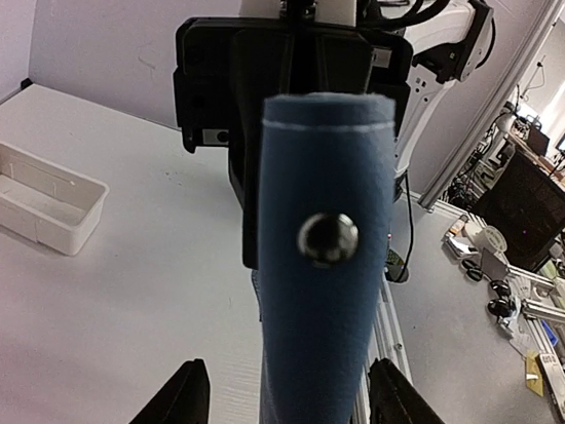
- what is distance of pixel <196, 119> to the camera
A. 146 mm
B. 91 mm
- A. 146 mm
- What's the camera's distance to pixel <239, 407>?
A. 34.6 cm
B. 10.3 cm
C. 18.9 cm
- A. 34.6 cm
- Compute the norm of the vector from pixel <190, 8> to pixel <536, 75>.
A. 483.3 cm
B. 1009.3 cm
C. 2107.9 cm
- A. 483.3 cm
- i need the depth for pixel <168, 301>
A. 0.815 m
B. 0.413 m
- B. 0.413 m
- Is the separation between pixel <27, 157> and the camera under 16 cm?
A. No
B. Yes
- A. No
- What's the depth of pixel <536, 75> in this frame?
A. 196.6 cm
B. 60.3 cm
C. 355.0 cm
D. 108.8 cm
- C. 355.0 cm
